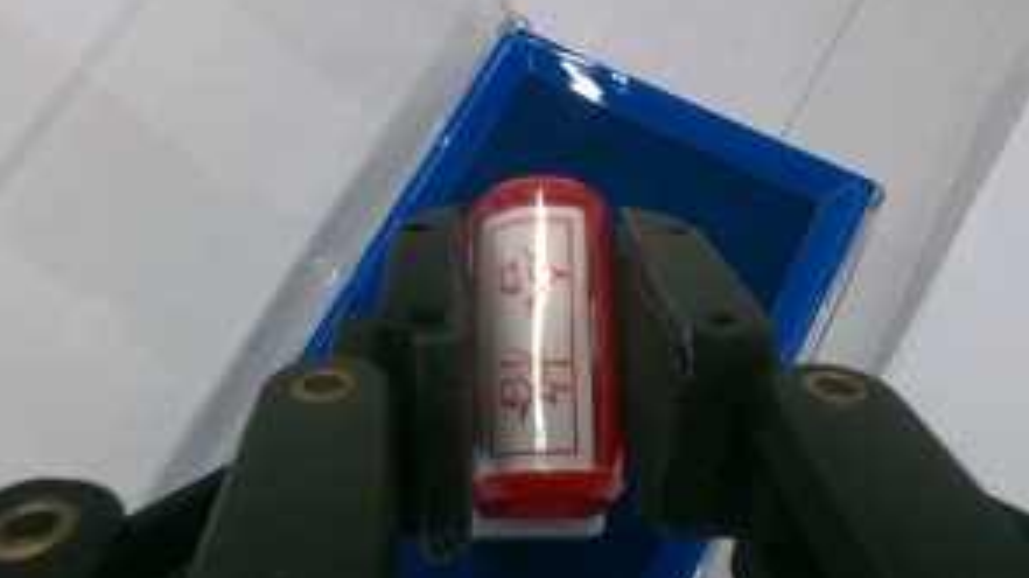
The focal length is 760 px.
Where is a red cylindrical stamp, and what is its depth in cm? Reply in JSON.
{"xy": [544, 394], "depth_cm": 10.2}
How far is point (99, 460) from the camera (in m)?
0.159
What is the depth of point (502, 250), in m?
0.107
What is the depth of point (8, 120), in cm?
18.4
